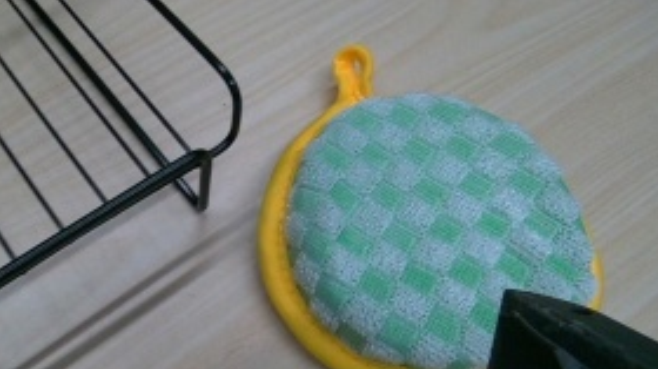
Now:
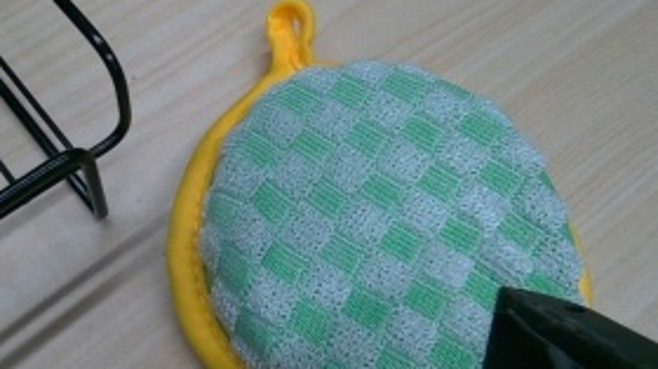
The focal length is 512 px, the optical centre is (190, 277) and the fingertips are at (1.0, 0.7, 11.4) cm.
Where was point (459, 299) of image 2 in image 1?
[492, 273]
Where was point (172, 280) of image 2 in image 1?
[260, 258]
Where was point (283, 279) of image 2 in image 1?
[353, 253]
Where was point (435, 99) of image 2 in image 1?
[472, 123]
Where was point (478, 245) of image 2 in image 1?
[507, 233]
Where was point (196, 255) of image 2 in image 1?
[281, 237]
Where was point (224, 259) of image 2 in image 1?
[308, 237]
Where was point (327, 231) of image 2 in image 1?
[387, 219]
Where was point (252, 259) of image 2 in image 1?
[330, 236]
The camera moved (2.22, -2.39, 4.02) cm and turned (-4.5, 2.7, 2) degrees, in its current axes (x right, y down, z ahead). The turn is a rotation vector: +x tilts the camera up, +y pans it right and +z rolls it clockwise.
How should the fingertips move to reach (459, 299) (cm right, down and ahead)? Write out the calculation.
Same point in image 1: (492, 273)
Lens distortion: small
With the camera's turn undone = (492, 273) rotated by (4.5, -2.7, -2) degrees = (461, 223)
Parallax in y = 223 - 299 = -76 px
Pixels from centre = 223 - 277 = -54 px
Depth = (focal length × move down - pixels from centre × move ahead) / parallax = (512 × (-2.39) - (-54) × 4.02) / (-76) = (-1223.68 - (-217.08)) / (-76) = -1006.6 / (-76) = 13.2 cm
Right of the camera = (x - centre x) × depth / focal length = (459 - 190) × 13.2 / 512 = 6.9 cm
Down from the camera = (y - centre y) × depth / focal length = (299 - 277) × 13.2 / 512 = 0.6 cm
Offset = (right, down, depth) - fingertips = (6.9, 0.6, 13.2) - (1.0, 0.7, 11.4) = (5.9, -0.1, 1.8) cm
If I closed now, would that point be between the fingertips? no
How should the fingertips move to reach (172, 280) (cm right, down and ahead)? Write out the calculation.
Same point in image 1: (260, 258)
Lens distortion: small
With the camera's turn undone = (260, 258) rotated by (4.5, -2.7, -2) degrees = (235, 216)
Parallax in y = 216 - 280 = -64 px
Pixels from centre = 216 - 277 = -61 px
Depth = (focal length × move down - pixels from centre × move ahead) / parallax = (512 × (-2.39) - (-61) × 4.02) / (-64) = (-1223.68 - (-245.22)) / (-64) = -978.46 / (-64) = 15.3 cm
Right of the camera = (x - centre x) × depth / focal length = (172 - 190) × 15.3 / 512 = -0.5 cm
Down from the camera = (y - centre y) × depth / focal length = (280 - 277) × 15.3 / 512 = 0.1 cm
Offset = (right, down, depth) - fingertips = (-0.5, 0.1, 15.3) - (1.0, 0.7, 11.4) = (-1.5, -0.6, 3.9) cm
If I closed now, would that point be between the fingertips? no
